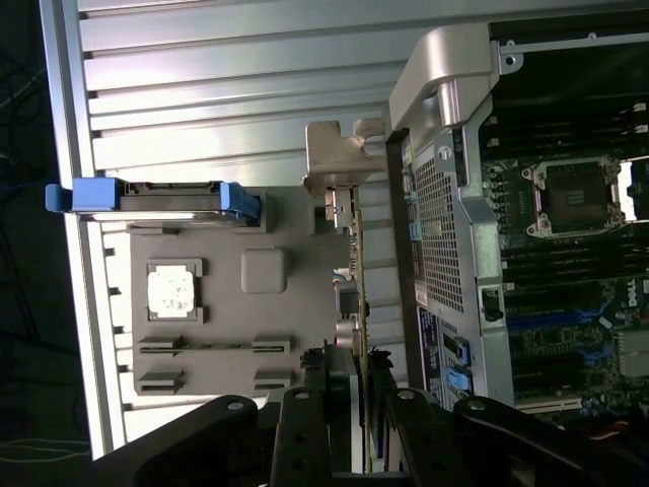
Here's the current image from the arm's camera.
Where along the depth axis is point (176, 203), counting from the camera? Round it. 25 centimetres
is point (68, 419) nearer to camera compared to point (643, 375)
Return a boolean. false
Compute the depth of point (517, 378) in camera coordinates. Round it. 39 centimetres
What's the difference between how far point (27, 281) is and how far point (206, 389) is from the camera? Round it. 83 centimetres
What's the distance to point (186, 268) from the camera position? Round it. 38 centimetres
